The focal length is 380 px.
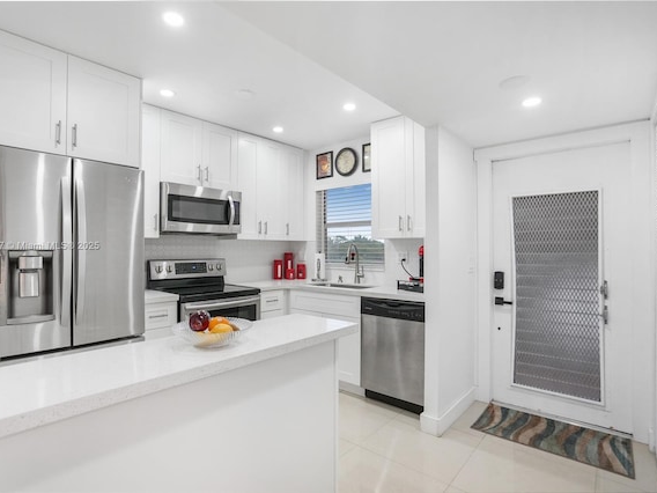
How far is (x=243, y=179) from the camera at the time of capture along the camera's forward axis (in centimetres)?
383

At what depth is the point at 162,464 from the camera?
1.08 m

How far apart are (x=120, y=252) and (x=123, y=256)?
0.03 metres

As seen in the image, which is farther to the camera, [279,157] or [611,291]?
[279,157]

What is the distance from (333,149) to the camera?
4.36m

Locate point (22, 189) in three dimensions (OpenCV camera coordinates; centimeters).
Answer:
(-170, -32, 207)

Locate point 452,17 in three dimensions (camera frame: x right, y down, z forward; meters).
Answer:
(0.51, -0.93, 1.54)

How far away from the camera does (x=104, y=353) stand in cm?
117

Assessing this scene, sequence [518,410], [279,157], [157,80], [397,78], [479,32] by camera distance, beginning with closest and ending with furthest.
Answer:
[479,32]
[397,78]
[157,80]
[518,410]
[279,157]

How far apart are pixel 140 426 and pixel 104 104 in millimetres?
2248

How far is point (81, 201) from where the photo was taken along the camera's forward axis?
7.48 feet

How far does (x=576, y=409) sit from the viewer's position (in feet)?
9.66

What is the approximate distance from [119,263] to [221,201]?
125 cm

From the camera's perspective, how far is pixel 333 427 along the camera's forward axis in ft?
5.55

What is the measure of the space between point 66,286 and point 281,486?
173 cm

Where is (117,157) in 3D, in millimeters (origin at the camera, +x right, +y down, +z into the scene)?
(-1436, -602, 2536)

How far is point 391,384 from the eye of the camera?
3161 millimetres

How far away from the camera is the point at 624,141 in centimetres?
277

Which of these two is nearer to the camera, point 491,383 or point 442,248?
point 442,248

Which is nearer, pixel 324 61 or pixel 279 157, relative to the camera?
pixel 324 61

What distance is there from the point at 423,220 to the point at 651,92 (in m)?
1.64

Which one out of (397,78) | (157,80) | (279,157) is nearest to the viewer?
(397,78)

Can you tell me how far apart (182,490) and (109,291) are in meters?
1.68
